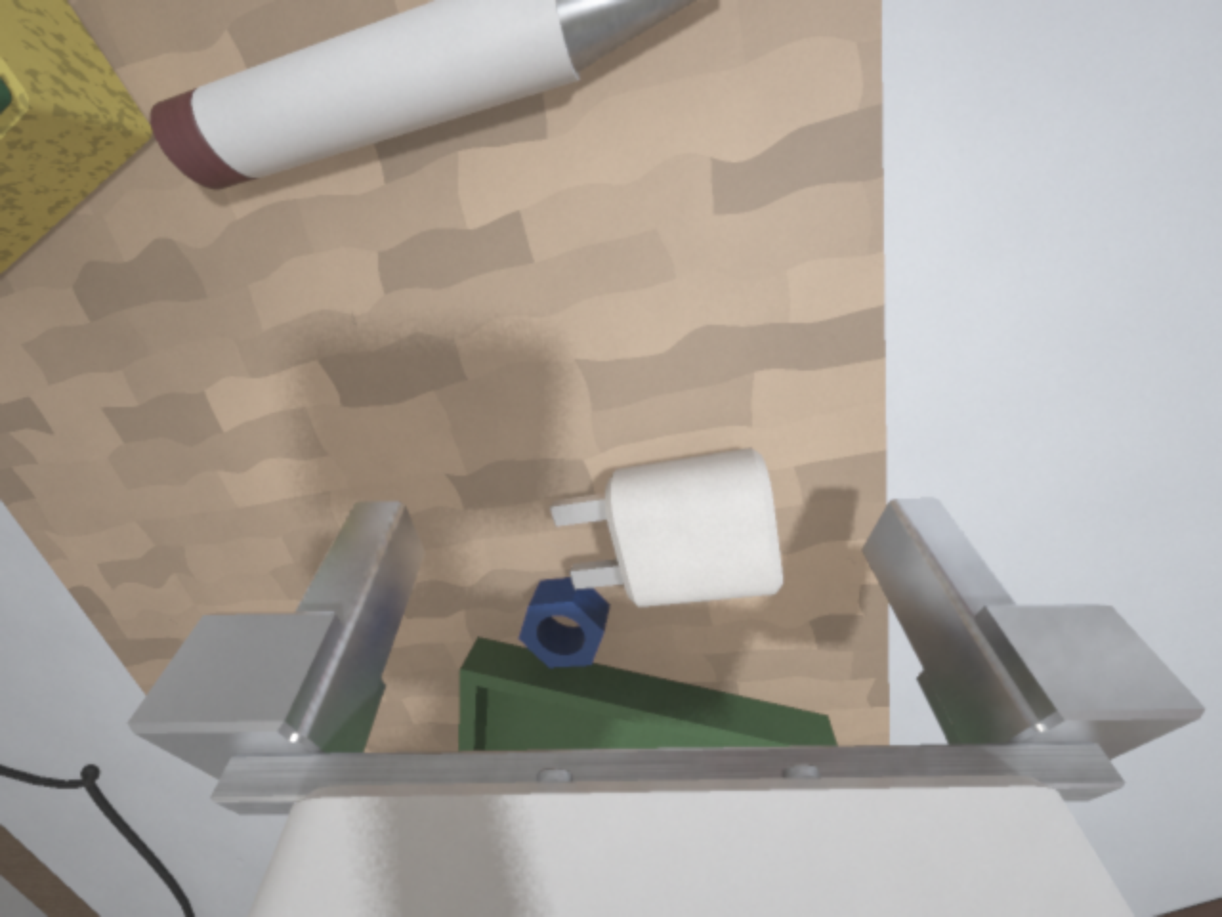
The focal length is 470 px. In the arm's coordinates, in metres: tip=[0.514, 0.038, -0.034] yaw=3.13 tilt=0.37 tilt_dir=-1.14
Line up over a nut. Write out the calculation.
Nut: at (558, 635)
Going straight down, the gripper lands at: (648, 510)
Error right in the picture ~ -0.030 m
Error up in the picture ~ -0.061 m
Picture right, in the arm's axes = (cos(yaw), sin(yaw)) = (cos(3.13), sin(3.13)) = (-1.000, 0.012)
Picture up, in the arm's axes = (-sin(yaw), cos(yaw)) = (-0.012, -1.000)
Move = error right * picture right + error up * picture up = -0.030 * (-1.000, 0.012) + (-0.061) * (-0.012, -1.000) = (0.031, 0.061) m
Target = tip + move = (0.514, 0.038) + (0.031, 0.061) = (0.545, 0.099) m
Length of the move = sqrt(0.031**2 + 0.061**2) = 0.068 m
Lined up already (within 0.02 m)? 0.068 >= 0.02, so no
